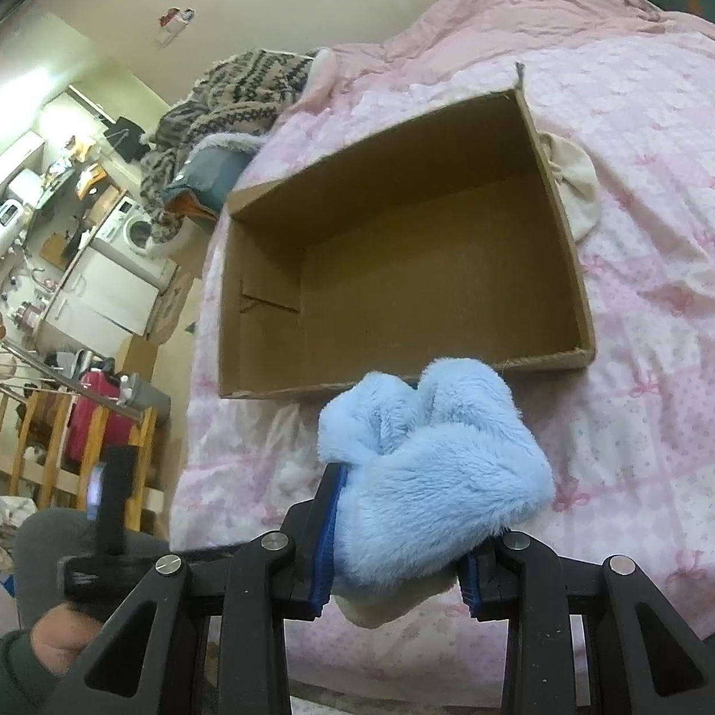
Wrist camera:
- the fluffy light-blue sock at pixel (434, 470) width, estimated: 57 mm
- distance from the cream cloth at pixel (573, 187) to the open cardboard box at pixel (410, 302): 200 mm
